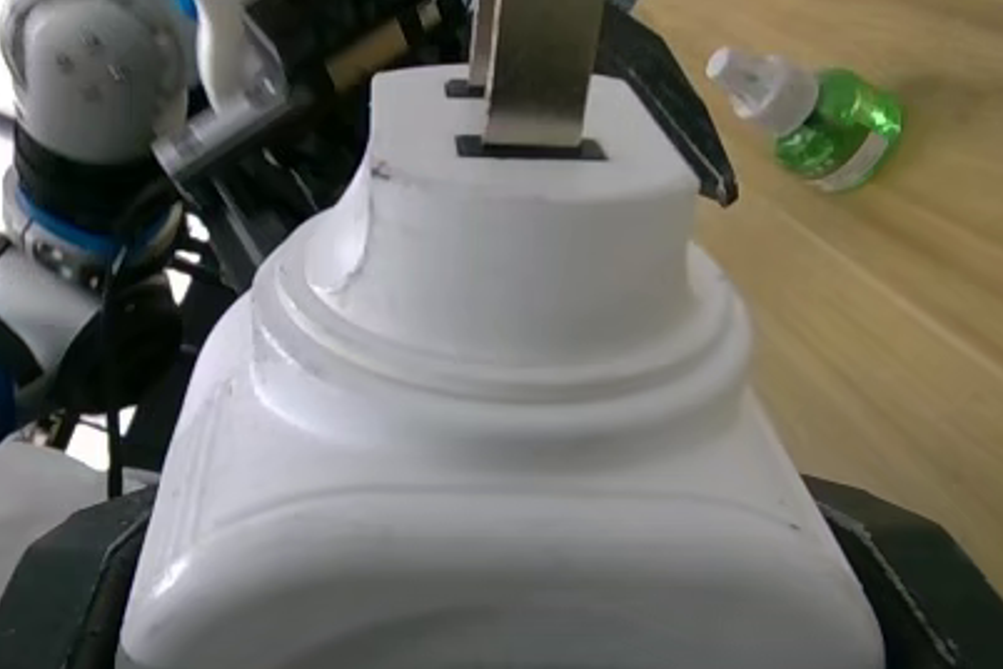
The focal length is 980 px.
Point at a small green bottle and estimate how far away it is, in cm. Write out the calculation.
Position in the image: (832, 123)
Edge pixels: (713, 60), (884, 158)
Size in the image = sqrt((884 - 713)**2 + (158 - 60)**2) = 197 px
Actual size ~ 8.0 cm
Depth = focal length * actual size / size in the image = 980 * 8.0 / 197 = 39.8 cm
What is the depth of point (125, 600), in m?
0.076
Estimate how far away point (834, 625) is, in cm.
6.5
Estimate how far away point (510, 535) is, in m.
0.062
